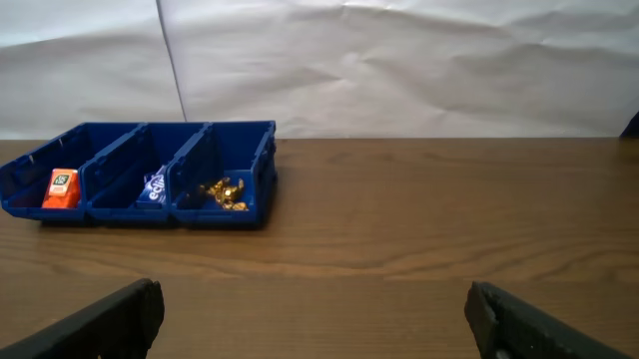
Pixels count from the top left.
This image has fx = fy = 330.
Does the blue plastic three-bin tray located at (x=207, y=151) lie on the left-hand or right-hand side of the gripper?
That's left.
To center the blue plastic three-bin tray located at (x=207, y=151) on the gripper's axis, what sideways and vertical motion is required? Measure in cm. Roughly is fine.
Move the gripper 16 centimetres left and 10 centimetres down.
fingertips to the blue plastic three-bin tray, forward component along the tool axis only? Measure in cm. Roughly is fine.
Around 34 centimetres forward.
